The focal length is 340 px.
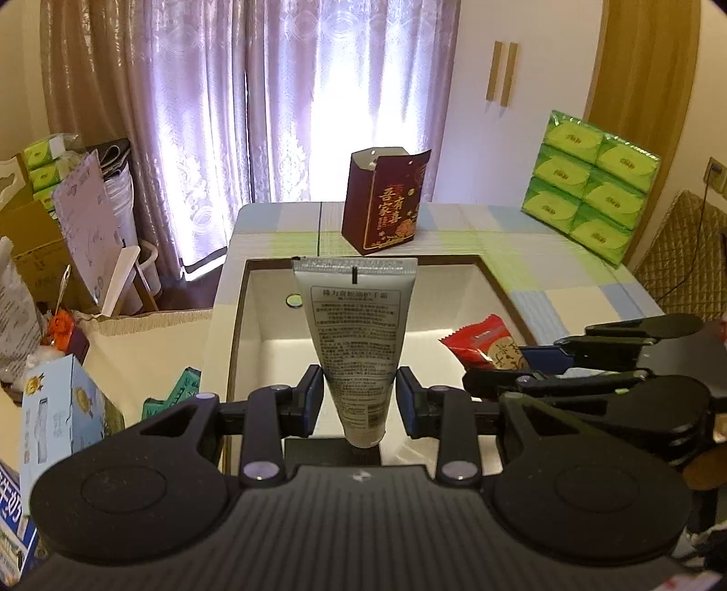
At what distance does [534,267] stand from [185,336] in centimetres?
76.7

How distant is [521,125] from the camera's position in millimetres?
844

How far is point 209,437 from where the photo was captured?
0.074m

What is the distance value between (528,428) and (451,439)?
0.020 metres

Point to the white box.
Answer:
(255, 318)

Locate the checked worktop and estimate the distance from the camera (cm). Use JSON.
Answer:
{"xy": [559, 272], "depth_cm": 57.0}

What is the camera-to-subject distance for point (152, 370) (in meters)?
0.639

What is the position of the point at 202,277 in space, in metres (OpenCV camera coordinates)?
(-0.842, -0.072, 1.637)

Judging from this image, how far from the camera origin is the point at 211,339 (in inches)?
14.86

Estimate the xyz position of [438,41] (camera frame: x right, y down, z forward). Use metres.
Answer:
(0.288, -0.960, 1.022)

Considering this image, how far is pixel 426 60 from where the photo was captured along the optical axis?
3.543 ft

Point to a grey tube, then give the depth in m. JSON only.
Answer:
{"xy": [356, 336], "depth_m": 0.108}

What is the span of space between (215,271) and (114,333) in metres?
0.997

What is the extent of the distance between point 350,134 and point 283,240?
902 millimetres

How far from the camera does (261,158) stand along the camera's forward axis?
3.979ft

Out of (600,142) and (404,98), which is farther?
(404,98)

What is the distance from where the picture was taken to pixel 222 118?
103.9cm

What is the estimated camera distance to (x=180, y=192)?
3.927 feet

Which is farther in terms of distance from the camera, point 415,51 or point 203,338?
point 415,51

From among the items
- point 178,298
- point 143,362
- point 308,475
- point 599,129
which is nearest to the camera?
point 308,475
